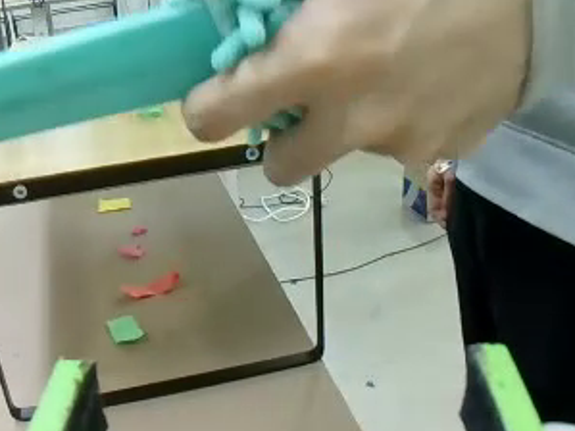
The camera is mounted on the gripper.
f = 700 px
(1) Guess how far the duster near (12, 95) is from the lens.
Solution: roughly 20.1 cm
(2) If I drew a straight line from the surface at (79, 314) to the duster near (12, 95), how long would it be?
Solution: roughly 34.6 cm
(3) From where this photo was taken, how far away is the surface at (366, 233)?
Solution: roughly 238.5 cm
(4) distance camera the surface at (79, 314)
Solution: roughly 51.8 cm
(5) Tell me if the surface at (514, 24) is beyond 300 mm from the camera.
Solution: nope
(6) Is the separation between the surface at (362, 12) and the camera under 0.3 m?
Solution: yep
